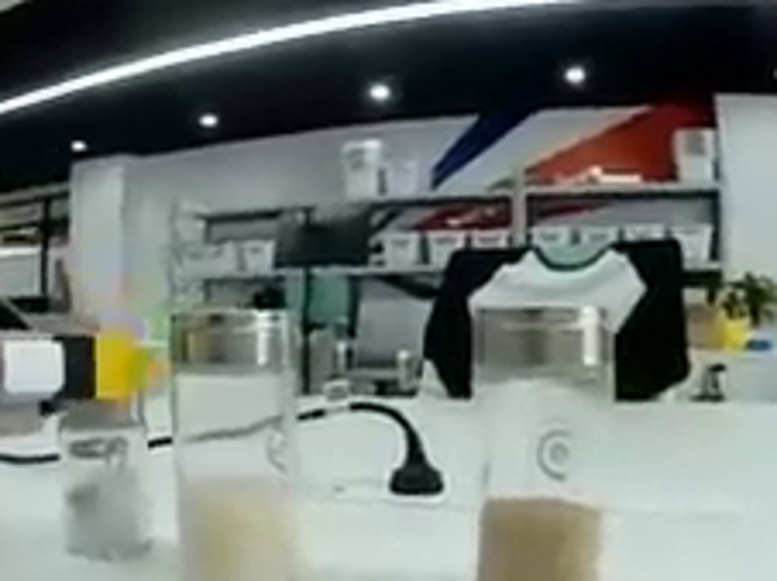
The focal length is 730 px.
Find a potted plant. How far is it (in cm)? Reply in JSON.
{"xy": [754, 300], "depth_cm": 278.4}
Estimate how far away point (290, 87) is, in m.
5.216
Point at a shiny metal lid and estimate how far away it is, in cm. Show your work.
Location: (211, 342)
Endpoints: (173, 342), (293, 342)
Size in pixels = 293 − 173 = 120 px
Real size ≈ 5.0 cm
Depth = focal length × real size ÷ size in pixels = 730 × 5.0 ÷ 120 = 30.4 cm
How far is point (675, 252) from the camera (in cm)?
104.1
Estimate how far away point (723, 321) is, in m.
2.700
